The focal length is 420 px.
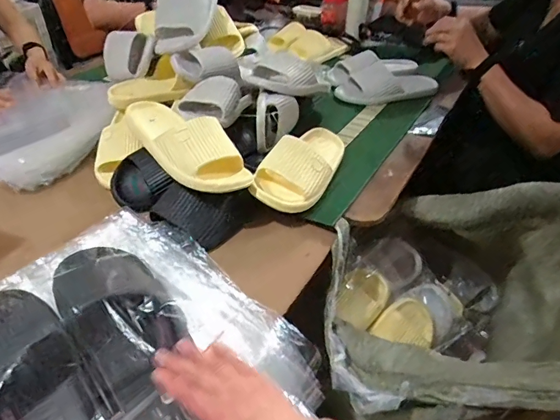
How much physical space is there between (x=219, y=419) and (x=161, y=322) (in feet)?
0.40

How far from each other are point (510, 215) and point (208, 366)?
758mm

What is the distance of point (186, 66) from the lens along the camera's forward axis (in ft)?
2.88

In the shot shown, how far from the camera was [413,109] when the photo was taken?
1105 millimetres

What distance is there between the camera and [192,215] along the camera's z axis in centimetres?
65.1

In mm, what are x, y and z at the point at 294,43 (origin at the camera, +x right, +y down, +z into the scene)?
(46, -551, 1379)

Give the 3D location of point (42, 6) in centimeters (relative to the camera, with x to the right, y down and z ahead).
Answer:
(-98.6, -84.6, 173.4)

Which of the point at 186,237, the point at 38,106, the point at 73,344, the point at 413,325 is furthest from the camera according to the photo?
the point at 38,106

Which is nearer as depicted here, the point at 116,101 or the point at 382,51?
the point at 116,101

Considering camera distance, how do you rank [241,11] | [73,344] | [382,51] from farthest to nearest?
[241,11] > [382,51] > [73,344]

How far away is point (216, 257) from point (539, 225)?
0.68 meters

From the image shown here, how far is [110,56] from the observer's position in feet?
3.17

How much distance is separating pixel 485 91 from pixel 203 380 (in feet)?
3.02

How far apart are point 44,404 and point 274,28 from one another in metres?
1.38

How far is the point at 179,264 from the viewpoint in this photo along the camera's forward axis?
0.58m

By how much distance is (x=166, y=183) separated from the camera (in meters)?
0.68

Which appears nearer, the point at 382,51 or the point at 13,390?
the point at 13,390

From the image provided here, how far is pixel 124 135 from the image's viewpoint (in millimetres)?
777

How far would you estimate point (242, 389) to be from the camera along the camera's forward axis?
422 mm

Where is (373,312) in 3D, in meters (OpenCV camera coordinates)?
(0.183, 0.200, 0.813)

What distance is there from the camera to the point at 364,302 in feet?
2.66

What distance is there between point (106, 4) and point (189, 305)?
1327mm

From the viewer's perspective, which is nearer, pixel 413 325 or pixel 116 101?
pixel 413 325
